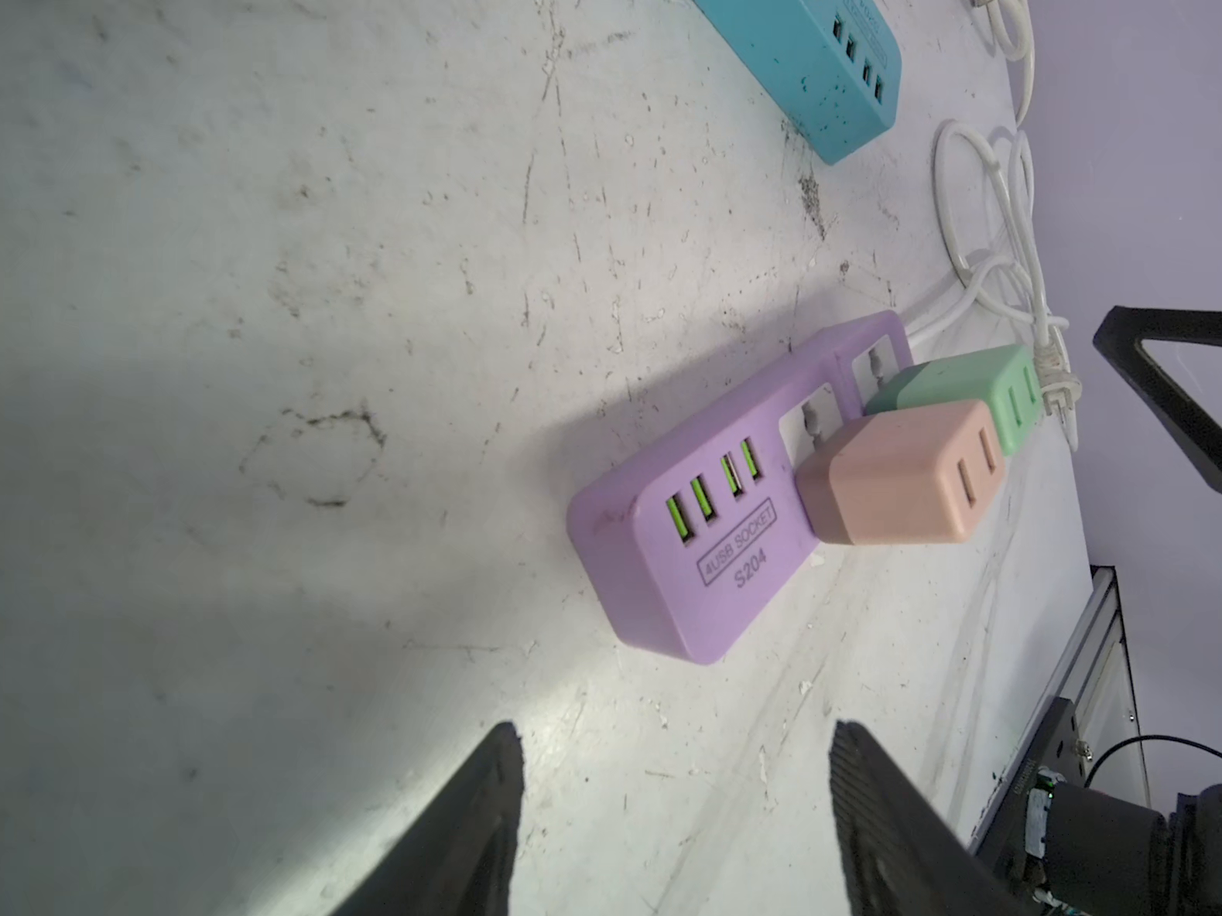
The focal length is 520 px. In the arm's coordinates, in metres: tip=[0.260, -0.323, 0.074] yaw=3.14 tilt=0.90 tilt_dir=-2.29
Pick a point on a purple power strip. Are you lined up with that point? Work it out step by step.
Purple power strip: at (685, 594)
Spot straight below the gripper: (542, 695)
Error right in the image ~ 0.022 m
Error up in the image ~ 0.024 m
Image right, in the arm's axes = (cos(yaw), sin(yaw)) = (cos(3.14), sin(3.14)) = (-1.000, 0.002)
Image up, in the arm's axes = (-sin(yaw), cos(yaw)) = (-0.002, -1.000)
Move = error right * image right + error up * image up = 0.022 * (-1.000, 0.002) + 0.024 * (-0.002, -1.000) = (-0.022, -0.024) m
New position = tip + move = (0.260, -0.323) + (-0.022, -0.024) = (0.238, -0.347) m
Length of the move = sqrt((-0.022)**2 + (-0.024)**2) = 0.033 m
Lined up (within 0.02 m)? 0.033 >= 0.02, so no
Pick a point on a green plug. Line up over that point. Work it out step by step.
Green plug: at (989, 375)
Spot straight below the gripper: (542, 695)
Error right in the image ~ 0.114 m
Error up in the image ~ 0.086 m
Image right, in the arm's axes = (cos(yaw), sin(yaw)) = (cos(3.14), sin(3.14)) = (-1.000, 0.002)
Image up, in the arm's axes = (-sin(yaw), cos(yaw)) = (-0.002, -1.000)
Move = error right * image right + error up * image up = 0.114 * (-1.000, 0.002) + 0.086 * (-0.002, -1.000) = (-0.114, -0.086) m
New position = tip + move = (0.260, -0.323) + (-0.114, -0.086) = (0.146, -0.409) m
Length of the move = sqrt((-0.114)**2 + (-0.086)**2) = 0.143 m
Lined up to begin with (within 0.02 m)? 0.143 >= 0.02, so no
